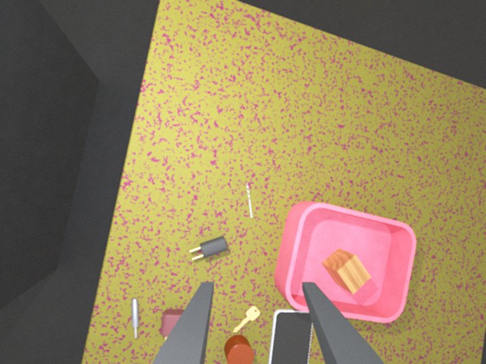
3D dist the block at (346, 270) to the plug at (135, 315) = 33 cm.
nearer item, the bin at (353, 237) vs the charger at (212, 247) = The charger.
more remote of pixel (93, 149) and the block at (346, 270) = Pixel (93, 149).
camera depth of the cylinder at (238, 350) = 42 cm.
